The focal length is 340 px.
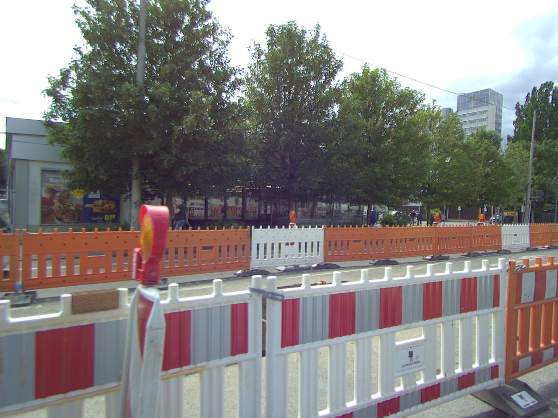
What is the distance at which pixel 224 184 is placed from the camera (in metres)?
14.1

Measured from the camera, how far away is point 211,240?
7.66m

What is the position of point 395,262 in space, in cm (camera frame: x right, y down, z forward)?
(342, 151, 996)

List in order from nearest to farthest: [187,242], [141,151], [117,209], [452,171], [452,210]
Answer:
[187,242], [141,151], [117,209], [452,171], [452,210]

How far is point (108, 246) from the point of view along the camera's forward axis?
21.2 feet

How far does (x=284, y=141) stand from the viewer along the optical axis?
15.3 m

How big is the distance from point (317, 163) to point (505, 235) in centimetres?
831

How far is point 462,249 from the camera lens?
12072 mm

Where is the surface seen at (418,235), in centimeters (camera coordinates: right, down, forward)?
(445, 81, 1085)

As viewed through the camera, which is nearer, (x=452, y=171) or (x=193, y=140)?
(x=193, y=140)

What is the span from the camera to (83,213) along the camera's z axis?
17147 millimetres

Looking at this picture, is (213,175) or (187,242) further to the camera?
(213,175)

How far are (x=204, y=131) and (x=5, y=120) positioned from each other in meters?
9.33

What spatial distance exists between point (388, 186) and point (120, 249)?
1663cm

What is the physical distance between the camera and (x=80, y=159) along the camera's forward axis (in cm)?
1376

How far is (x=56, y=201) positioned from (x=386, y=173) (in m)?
18.2

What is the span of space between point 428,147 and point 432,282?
18751mm

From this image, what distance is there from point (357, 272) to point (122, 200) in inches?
563

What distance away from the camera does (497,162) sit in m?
27.3

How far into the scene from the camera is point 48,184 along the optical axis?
639 inches

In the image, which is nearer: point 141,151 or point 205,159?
point 141,151

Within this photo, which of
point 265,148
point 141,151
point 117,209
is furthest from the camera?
point 117,209

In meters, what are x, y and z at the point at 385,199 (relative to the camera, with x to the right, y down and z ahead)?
(6.57, -0.55, 20.89)
